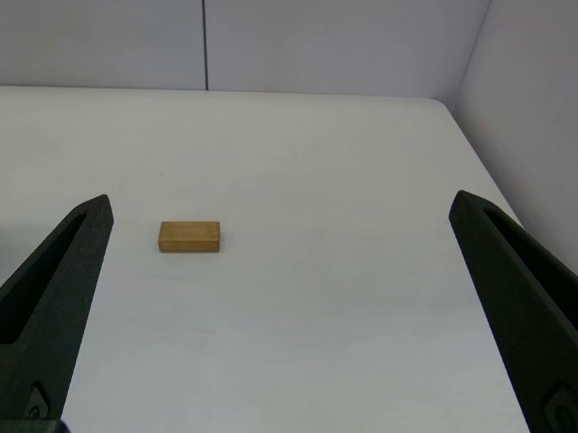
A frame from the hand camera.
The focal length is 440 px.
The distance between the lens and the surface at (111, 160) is 0.482 m.
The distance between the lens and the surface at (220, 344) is 0.319 m.
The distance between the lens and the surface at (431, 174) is 0.512 m.
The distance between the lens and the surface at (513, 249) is 0.102 m.
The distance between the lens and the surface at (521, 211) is 0.511 m.
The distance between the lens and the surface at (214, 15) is 0.561 m.
